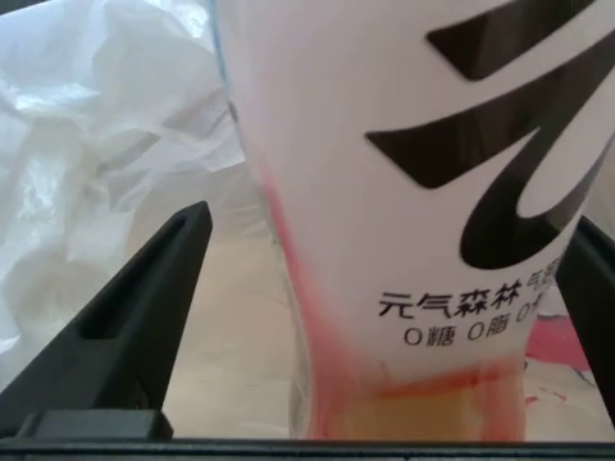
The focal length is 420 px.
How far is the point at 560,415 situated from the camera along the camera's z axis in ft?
0.463

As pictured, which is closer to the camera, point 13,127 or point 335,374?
point 335,374

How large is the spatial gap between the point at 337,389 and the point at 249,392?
0.094 metres

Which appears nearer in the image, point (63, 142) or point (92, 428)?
point (92, 428)

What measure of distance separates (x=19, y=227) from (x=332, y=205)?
0.086m

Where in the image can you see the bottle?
(450,192)

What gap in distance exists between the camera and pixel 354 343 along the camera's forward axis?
6.9 centimetres

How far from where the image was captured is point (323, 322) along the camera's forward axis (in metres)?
0.070

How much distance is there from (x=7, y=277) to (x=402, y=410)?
0.090 meters

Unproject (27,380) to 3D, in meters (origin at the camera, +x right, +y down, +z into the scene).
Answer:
(-0.045, 0.024, 0.071)

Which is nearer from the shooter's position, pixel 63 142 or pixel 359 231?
pixel 359 231

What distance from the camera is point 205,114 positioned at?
149mm

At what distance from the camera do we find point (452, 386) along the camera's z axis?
7.5 cm

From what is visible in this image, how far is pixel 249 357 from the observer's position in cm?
17.6

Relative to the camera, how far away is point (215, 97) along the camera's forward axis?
0.145 m

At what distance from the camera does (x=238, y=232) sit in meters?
0.209

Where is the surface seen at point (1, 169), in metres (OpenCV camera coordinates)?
(-0.071, -0.014, 0.104)

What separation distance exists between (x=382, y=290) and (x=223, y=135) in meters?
0.116
